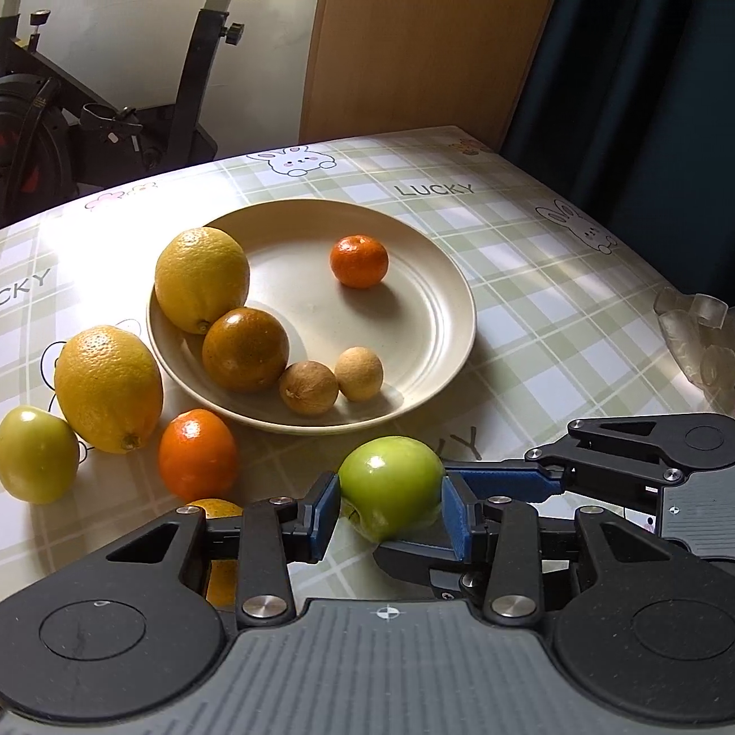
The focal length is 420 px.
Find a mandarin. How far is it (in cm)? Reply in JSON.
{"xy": [359, 262], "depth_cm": 25.7}
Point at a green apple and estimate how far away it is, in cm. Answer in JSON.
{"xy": [390, 487], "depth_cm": 14.5}
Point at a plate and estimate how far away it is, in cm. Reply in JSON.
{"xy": [443, 340], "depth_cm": 25.3}
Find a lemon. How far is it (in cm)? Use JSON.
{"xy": [203, 280], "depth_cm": 19.5}
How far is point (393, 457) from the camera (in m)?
0.150
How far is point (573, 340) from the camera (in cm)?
29.3
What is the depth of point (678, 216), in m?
0.381
